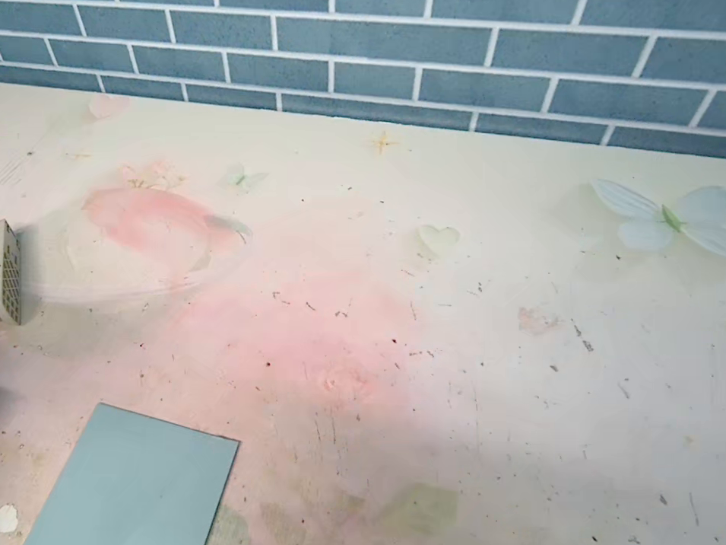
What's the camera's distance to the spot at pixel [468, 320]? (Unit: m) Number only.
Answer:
0.418
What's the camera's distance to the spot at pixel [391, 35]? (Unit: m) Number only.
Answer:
0.544
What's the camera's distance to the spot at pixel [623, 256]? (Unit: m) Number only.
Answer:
0.471
